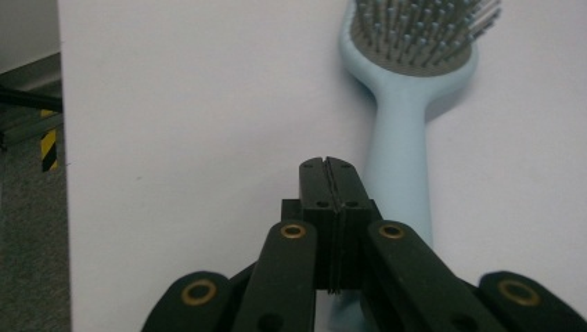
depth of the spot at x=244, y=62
18.8 centimetres
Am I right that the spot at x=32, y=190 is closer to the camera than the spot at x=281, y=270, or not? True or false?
False
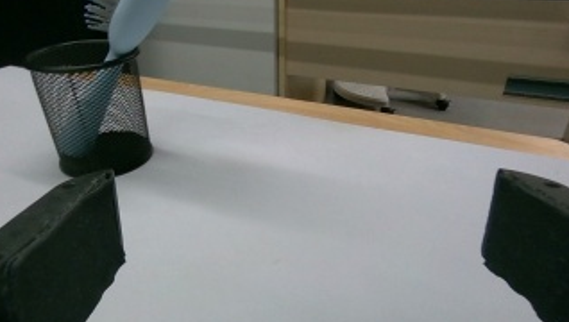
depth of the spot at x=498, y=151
36.6 centimetres
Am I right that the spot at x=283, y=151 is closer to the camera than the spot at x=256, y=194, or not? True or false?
False
